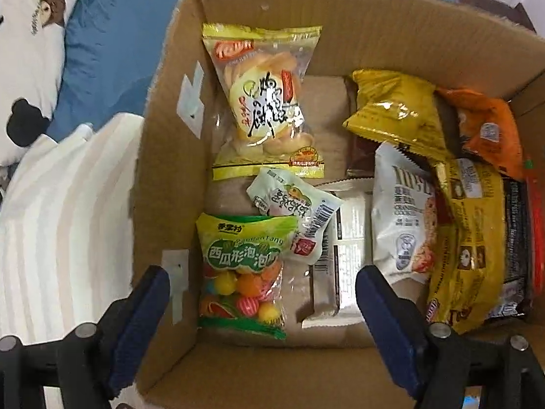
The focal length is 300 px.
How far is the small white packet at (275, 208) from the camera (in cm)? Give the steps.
Physical size ≈ 6.2 cm
Opposite edges: (247, 193), (323, 233)
Size in pixels = √((323 − 247)² + (233 − 193)²) = 86 px
Depth = focal length × physical size ÷ size in pixels = 300 × 6.2 ÷ 86 = 21.6 cm
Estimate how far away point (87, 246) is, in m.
0.215
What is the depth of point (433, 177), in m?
0.212
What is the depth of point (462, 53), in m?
0.190
